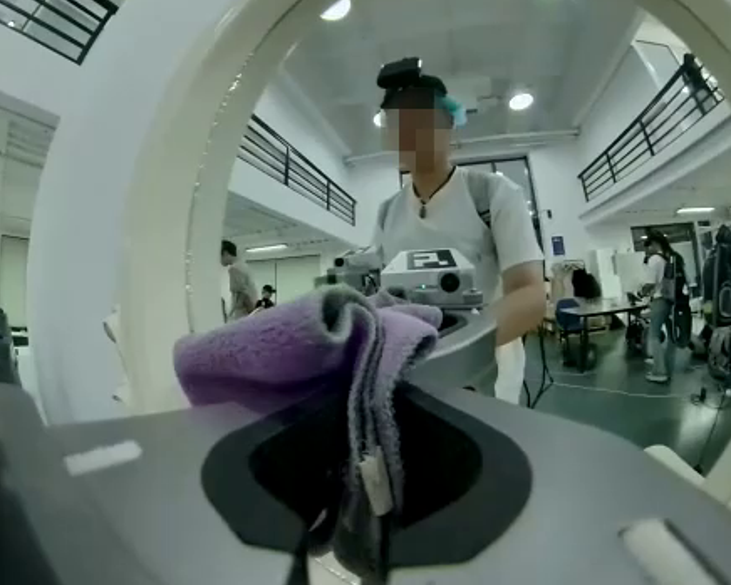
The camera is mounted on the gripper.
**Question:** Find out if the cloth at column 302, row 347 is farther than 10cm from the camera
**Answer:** No

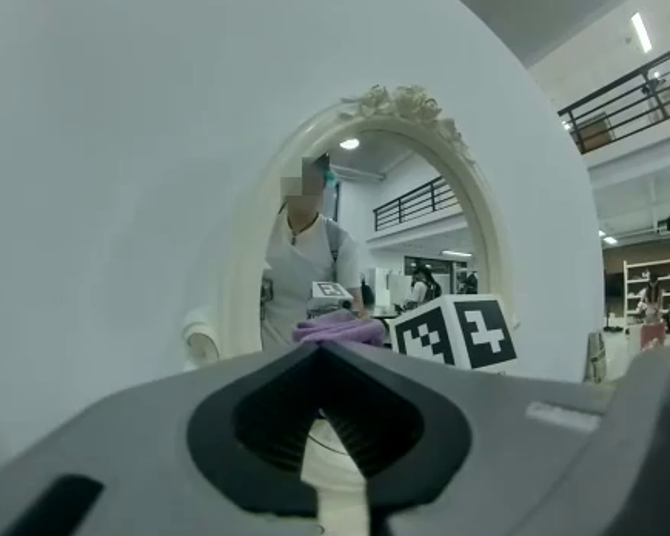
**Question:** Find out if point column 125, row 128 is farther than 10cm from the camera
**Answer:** Yes

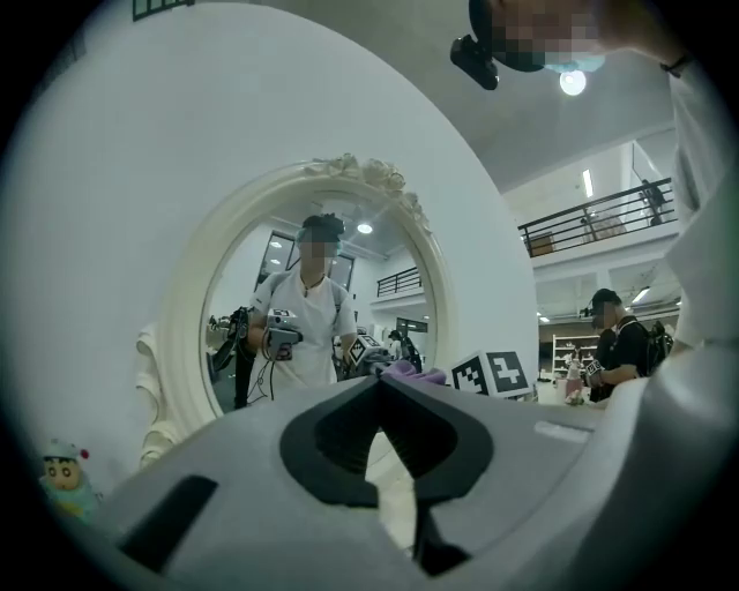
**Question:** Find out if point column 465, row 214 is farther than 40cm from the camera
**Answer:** Yes

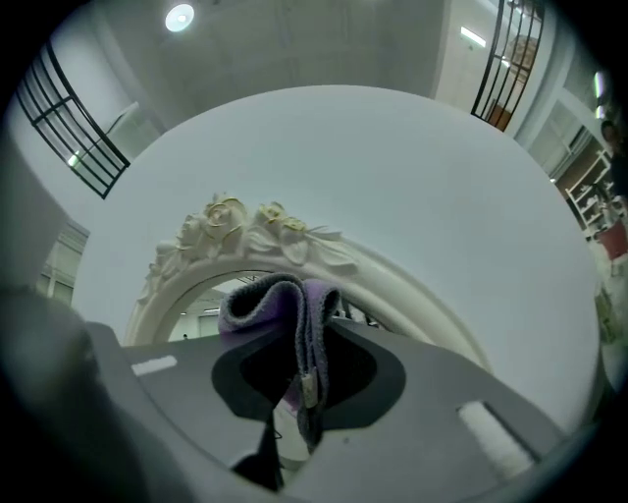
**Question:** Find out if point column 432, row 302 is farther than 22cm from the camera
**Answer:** No

